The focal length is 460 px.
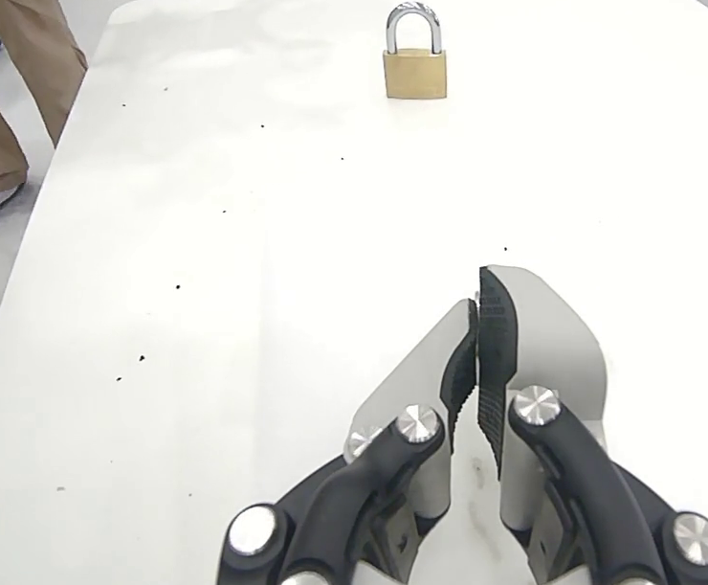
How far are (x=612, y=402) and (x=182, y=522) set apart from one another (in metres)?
0.175

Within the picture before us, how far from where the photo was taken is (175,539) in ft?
0.579

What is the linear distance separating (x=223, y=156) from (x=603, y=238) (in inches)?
9.83

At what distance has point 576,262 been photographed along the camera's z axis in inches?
8.73

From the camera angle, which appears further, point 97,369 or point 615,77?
point 615,77

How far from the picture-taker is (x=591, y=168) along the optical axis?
0.880ft

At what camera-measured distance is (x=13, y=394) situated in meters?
0.233

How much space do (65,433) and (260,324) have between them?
0.093 meters

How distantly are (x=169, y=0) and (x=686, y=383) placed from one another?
0.584m

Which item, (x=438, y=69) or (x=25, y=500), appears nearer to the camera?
(x=25, y=500)

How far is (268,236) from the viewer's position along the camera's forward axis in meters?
0.271

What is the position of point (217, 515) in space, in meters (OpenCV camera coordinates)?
(-0.050, 0.083, 0.179)

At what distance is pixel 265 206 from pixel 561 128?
0.206 meters

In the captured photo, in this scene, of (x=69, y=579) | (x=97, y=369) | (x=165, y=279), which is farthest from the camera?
(x=165, y=279)

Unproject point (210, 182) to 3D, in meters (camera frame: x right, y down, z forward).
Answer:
(-0.089, -0.071, 0.311)

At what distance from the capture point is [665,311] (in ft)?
0.635

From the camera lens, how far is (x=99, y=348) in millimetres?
241

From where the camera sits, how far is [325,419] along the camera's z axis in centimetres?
19.4

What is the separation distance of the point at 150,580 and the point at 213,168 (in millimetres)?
237

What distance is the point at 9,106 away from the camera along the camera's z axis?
5.610 ft

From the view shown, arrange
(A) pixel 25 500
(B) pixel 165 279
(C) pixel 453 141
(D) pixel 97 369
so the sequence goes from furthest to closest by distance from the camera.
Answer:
1. (C) pixel 453 141
2. (B) pixel 165 279
3. (D) pixel 97 369
4. (A) pixel 25 500

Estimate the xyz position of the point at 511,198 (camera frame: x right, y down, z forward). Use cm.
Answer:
(9.4, -5.7, 26.0)
